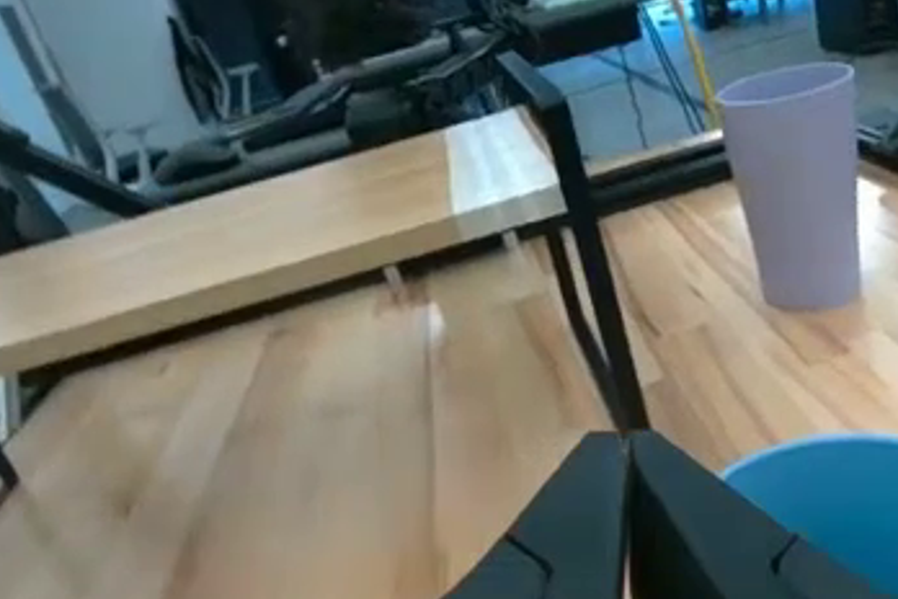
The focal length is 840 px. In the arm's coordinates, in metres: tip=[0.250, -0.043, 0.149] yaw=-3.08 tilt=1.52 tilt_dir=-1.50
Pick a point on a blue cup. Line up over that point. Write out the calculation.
Blue cup: at (886, 535)
Going straight down, the gripper lands: below the picture
Offset right in the picture: about 0.056 m
Offset up in the picture: about 0.085 m
Picture right, in the arm's axes = (cos(yaw), sin(yaw)) = (cos(-3.08), sin(-3.08)) = (-0.998, -0.062)
Picture up, in the arm's axes = (-sin(yaw), cos(yaw)) = (0.062, -0.998)
Move = offset right * picture right + offset up * picture up = 0.056 * (-0.998, -0.062) + 0.085 * (0.062, -0.998) = (-0.051, -0.088) m
Target = tip + move = (0.250, -0.043) + (-0.051, -0.088) = (0.199, -0.131) m
Length of the move = sqrt((-0.051)^2 + (-0.088)^2) = 0.102 m
Already lined up (within 0.02 m)? 0.102 >= 0.02, so no
